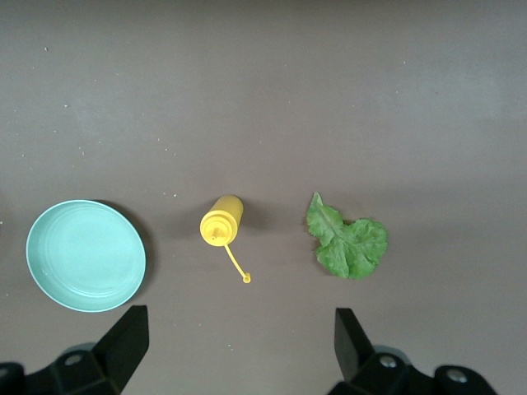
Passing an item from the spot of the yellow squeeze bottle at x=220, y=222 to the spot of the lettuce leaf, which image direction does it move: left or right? right
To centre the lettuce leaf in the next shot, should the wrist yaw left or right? right
